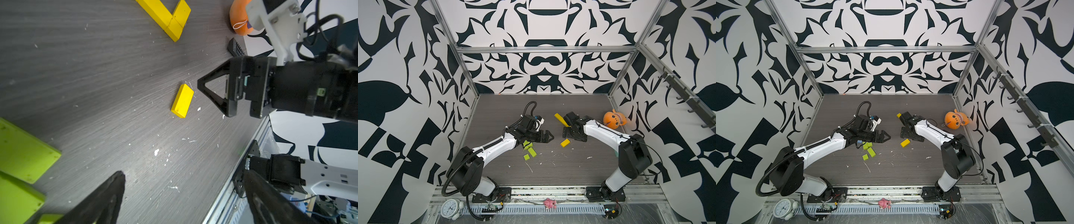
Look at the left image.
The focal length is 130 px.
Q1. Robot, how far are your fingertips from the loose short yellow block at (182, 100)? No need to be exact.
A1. around 17 centimeters

